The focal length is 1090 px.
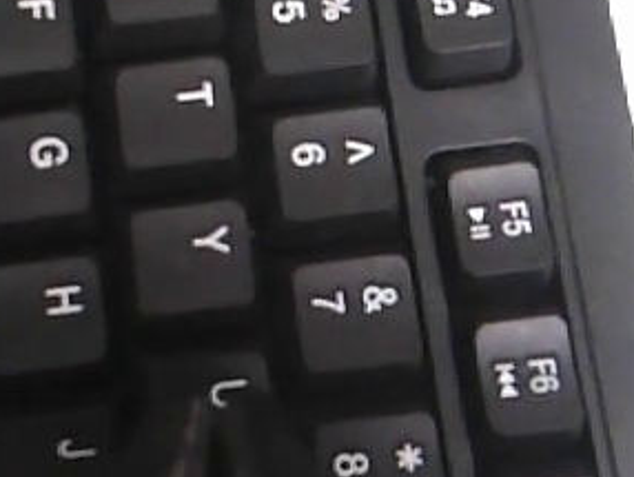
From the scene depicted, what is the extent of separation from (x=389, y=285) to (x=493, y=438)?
22 mm

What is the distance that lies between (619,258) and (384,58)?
3.9 centimetres

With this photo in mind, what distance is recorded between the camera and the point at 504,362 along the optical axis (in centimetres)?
13.7

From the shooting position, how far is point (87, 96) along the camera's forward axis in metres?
0.14

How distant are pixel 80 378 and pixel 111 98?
3.6 cm

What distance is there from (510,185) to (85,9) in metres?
0.06

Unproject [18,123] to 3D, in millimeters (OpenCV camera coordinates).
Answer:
(-38, -15, 137)

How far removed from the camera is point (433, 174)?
143 mm

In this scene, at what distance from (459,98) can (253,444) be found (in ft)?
0.21

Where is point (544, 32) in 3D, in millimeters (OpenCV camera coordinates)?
(30, -27, 148)

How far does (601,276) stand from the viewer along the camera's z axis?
143 mm

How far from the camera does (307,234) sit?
0.14 m

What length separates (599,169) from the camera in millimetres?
146

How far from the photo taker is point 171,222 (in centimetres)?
13.7

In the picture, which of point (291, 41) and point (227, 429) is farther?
point (291, 41)

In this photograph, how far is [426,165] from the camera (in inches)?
5.66

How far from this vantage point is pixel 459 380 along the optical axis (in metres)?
0.14

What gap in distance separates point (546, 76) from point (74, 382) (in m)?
0.07

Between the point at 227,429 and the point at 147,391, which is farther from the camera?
the point at 147,391

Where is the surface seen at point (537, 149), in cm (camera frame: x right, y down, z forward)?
(2.8, -1.1, 14.5)
